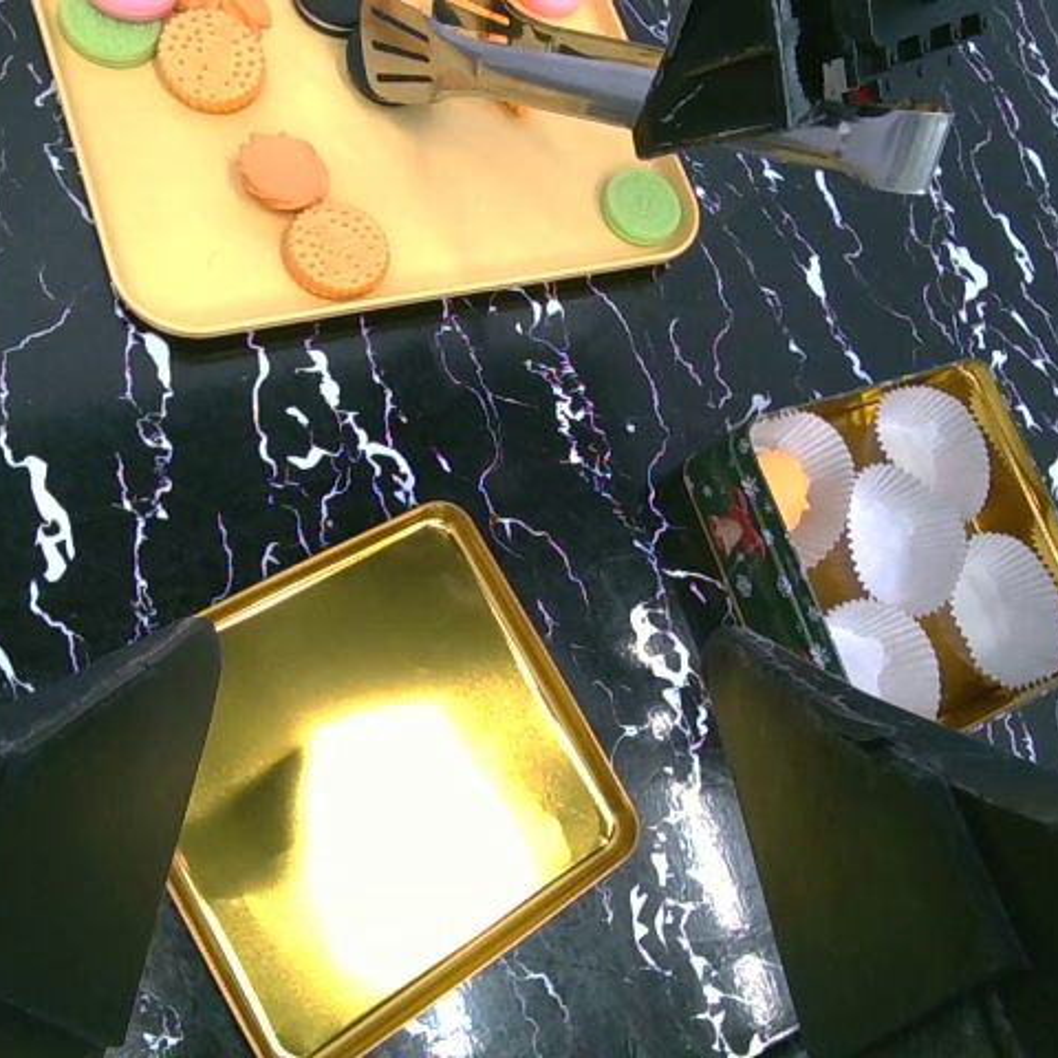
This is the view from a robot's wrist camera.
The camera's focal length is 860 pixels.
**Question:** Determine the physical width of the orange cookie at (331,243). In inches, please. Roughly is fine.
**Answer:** That'd be about 2 in.

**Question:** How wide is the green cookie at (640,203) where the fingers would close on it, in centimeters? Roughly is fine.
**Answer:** It measures about 5 cm.

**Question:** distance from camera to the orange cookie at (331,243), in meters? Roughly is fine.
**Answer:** Maybe 0.40 m.

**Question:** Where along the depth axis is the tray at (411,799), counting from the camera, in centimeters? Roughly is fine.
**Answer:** I'd estimate 35 cm.

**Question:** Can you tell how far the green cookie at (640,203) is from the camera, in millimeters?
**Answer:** The depth is 462 mm.

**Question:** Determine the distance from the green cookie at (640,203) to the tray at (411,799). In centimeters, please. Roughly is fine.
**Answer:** Somewhere around 33 cm.

